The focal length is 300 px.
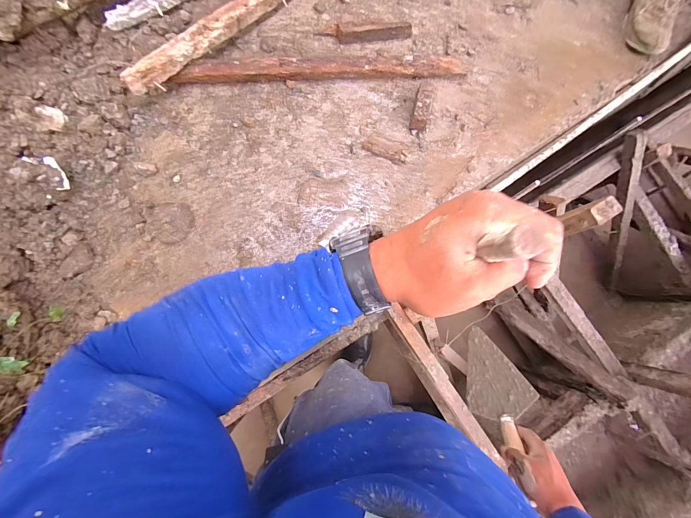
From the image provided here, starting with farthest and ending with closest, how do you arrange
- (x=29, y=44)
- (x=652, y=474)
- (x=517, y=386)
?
(x=652, y=474) → (x=29, y=44) → (x=517, y=386)

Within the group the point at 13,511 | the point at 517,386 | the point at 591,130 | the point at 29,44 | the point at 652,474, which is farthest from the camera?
the point at 591,130

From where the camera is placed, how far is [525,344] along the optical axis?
50.00 inches

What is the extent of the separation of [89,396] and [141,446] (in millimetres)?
54

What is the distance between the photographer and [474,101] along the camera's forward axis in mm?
883

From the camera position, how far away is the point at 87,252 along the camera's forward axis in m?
0.78

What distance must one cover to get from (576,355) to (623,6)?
41.44 inches

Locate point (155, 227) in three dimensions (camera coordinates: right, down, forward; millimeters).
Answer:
(-493, -82, 786)

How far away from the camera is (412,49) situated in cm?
89.9

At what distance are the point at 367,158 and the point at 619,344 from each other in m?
1.17

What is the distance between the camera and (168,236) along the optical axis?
79.5 cm

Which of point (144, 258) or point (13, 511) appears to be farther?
point (144, 258)

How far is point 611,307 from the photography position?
50.92 inches

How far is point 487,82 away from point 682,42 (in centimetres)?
57.4

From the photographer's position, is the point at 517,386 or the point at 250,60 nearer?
the point at 517,386

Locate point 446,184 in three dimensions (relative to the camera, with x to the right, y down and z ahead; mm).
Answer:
(284, -208, 849)

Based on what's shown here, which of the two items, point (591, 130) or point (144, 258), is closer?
point (144, 258)

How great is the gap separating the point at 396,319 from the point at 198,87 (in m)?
0.89

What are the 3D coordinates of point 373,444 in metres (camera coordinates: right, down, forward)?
(0.029, 0.195, 0.317)

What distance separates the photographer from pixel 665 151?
90.9 cm

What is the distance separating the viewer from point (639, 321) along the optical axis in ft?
3.74

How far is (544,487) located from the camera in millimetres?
464

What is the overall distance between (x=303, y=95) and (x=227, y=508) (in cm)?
93.7
